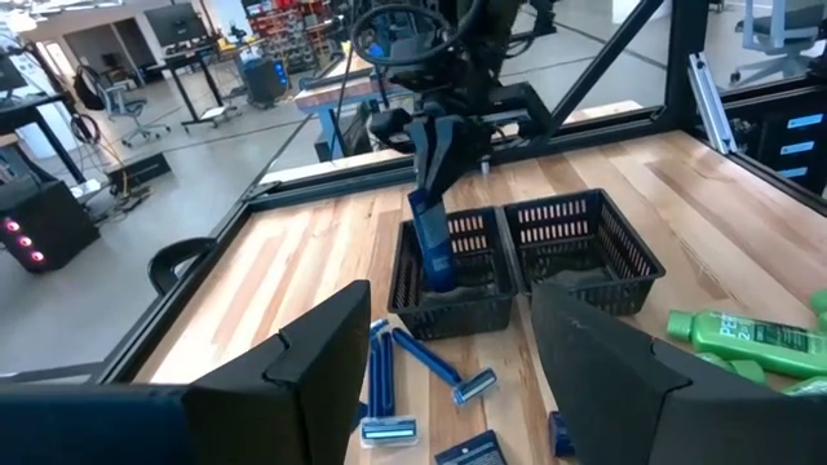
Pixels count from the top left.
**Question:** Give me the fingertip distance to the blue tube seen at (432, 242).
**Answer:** 0.271 m

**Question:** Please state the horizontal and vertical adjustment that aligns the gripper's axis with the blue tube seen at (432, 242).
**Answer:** right 0.004 m, down 0.080 m

